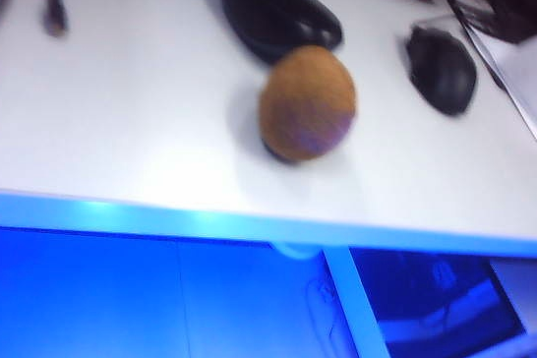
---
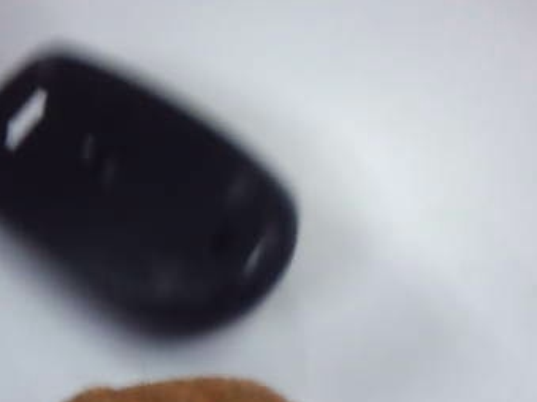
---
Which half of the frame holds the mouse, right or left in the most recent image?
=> left
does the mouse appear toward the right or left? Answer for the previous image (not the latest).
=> right
